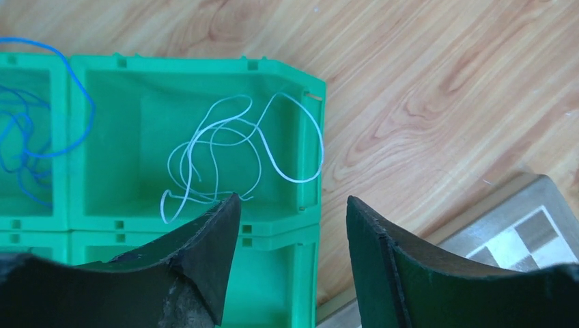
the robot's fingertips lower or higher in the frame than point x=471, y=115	lower
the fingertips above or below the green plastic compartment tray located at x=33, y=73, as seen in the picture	below
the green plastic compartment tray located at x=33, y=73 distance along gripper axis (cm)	10
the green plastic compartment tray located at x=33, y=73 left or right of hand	left
